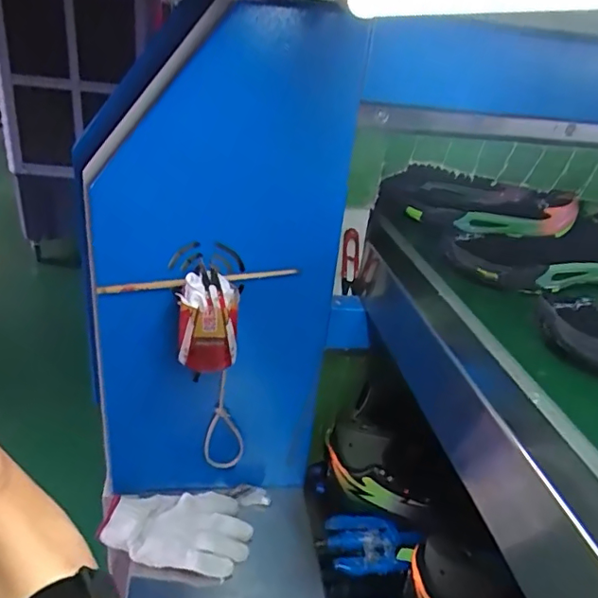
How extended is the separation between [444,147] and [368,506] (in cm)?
52.3

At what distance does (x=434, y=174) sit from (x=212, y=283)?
1.295ft

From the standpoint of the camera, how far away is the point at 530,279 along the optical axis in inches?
22.44

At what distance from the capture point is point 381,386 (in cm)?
76.4

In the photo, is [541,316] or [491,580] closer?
[541,316]

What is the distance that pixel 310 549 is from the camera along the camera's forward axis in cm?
73.6

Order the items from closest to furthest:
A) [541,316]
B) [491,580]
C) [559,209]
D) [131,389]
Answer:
1. [541,316]
2. [491,580]
3. [559,209]
4. [131,389]

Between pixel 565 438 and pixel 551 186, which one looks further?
pixel 551 186

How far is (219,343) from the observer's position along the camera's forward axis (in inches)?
23.29

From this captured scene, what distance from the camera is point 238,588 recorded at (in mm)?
649

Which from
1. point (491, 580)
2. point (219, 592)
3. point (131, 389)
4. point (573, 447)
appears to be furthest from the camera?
point (131, 389)

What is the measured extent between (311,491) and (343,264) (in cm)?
39.3

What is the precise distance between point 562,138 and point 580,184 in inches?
3.21

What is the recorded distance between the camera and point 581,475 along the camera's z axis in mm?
331

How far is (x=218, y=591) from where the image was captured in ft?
2.113

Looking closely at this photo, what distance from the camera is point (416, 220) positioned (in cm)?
75.9

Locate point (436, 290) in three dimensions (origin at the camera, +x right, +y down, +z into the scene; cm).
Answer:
(14.5, -0.9, 56.1)

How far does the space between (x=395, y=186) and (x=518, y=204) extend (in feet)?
0.610

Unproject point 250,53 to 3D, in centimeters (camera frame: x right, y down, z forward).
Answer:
(-5.6, -28.1, 61.2)

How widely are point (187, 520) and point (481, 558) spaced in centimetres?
35.7

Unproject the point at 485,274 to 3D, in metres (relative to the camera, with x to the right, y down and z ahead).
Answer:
(0.200, -0.026, 0.573)

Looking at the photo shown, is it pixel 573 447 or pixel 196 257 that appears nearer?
pixel 573 447

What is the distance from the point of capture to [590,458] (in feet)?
1.135
